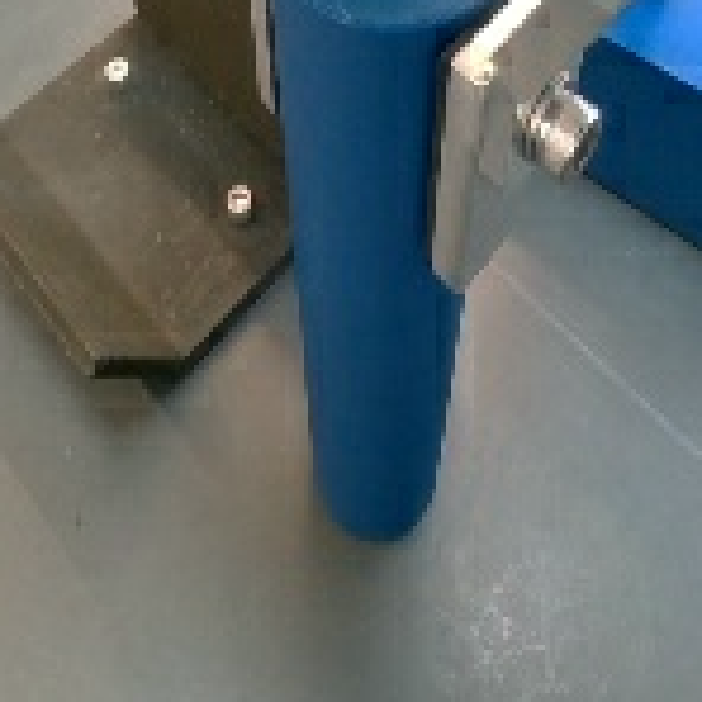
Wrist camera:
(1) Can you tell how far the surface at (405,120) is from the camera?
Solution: Roughly 11.8 cm.
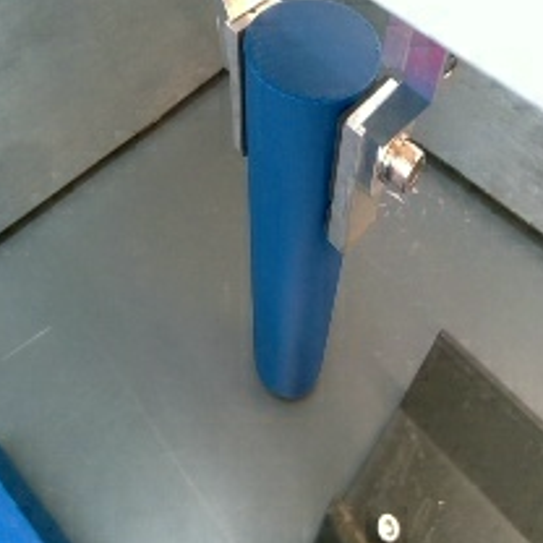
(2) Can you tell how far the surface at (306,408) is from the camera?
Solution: Roughly 23.5 cm.
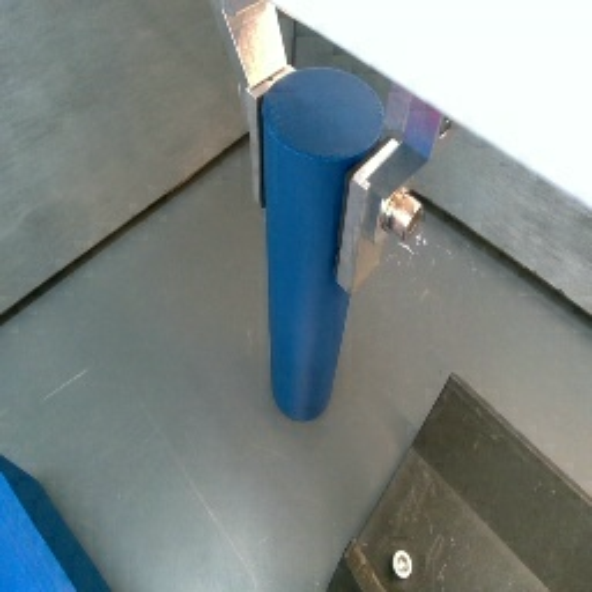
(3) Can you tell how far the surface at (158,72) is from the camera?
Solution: Roughly 31.0 cm.
